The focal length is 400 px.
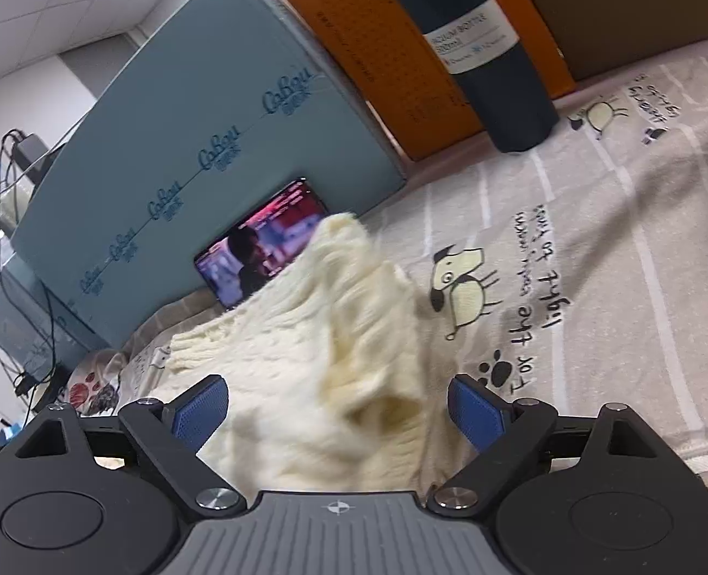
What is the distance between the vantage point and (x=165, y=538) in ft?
0.149

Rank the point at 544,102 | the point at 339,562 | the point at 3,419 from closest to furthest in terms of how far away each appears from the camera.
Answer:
the point at 339,562, the point at 544,102, the point at 3,419

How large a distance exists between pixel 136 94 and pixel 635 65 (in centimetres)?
48.8

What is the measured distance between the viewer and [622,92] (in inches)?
9.31

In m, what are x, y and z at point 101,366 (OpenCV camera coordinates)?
(-0.407, 0.130, 0.561)

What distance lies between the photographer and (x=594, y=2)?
250 mm

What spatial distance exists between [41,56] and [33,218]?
3.445 metres

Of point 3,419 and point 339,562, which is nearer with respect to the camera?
point 339,562

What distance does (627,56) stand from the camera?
27.3 centimetres

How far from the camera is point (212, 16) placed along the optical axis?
297 millimetres

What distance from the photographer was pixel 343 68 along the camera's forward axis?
0.372 meters

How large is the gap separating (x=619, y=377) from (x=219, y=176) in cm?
38.2

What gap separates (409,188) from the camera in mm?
390

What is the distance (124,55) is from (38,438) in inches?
173.60

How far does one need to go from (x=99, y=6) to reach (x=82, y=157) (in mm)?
3538

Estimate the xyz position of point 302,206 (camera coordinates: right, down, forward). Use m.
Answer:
(-0.050, -0.078, 0.388)

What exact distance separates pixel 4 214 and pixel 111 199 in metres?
0.323

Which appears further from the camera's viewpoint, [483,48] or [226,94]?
[226,94]

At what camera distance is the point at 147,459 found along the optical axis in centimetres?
6.6

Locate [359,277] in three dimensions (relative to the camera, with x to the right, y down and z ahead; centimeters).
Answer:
(0.2, -0.4, 15.1)

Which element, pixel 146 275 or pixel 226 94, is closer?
pixel 226 94

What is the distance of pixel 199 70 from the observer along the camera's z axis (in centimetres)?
32.7

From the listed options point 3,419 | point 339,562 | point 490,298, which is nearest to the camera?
point 339,562
